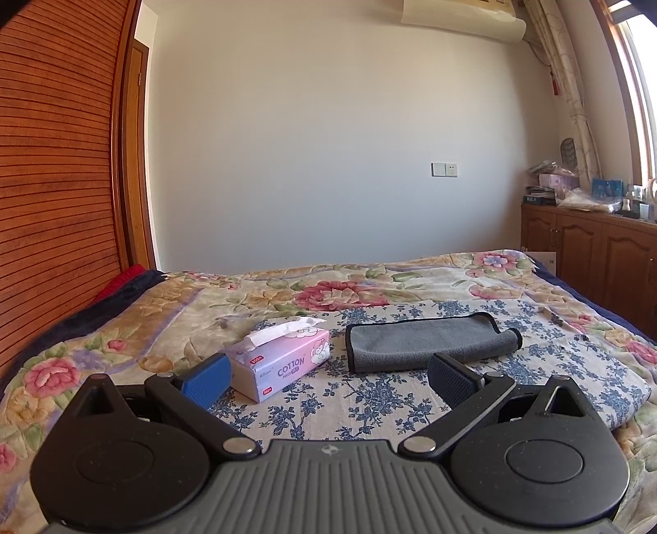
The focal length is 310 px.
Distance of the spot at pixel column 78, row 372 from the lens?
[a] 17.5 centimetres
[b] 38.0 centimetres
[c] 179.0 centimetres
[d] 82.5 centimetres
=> [b] 38.0 centimetres
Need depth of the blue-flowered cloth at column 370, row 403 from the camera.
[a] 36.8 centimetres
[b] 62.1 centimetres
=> [a] 36.8 centimetres
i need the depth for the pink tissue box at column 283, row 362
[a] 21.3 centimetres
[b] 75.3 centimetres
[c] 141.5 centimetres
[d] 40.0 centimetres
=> [d] 40.0 centimetres
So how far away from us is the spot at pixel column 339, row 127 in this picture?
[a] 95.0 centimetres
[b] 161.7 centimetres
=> [b] 161.7 centimetres
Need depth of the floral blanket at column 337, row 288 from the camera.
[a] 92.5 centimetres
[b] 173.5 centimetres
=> [a] 92.5 centimetres
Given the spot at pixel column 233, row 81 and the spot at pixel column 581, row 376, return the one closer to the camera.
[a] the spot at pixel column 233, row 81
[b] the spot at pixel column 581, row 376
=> [b] the spot at pixel column 581, row 376
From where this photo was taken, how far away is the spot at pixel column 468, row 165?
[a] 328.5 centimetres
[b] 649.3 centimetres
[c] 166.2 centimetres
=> [c] 166.2 centimetres
